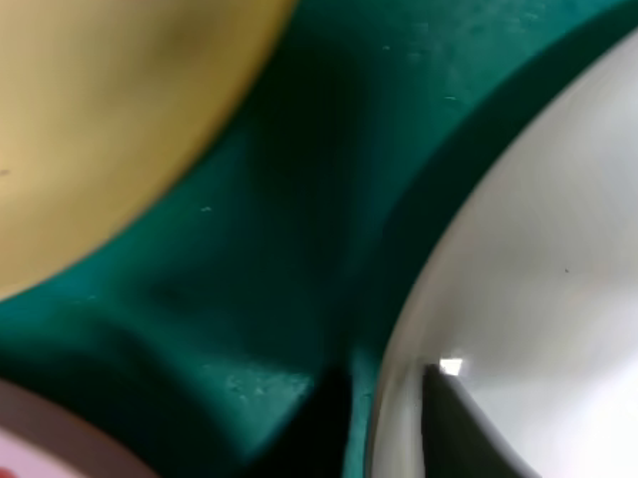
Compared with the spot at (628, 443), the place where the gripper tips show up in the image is higher.
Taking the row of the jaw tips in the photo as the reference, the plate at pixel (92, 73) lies above it.
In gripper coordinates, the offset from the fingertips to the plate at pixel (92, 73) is 5 cm to the left, 6 cm up and 1 cm forward.
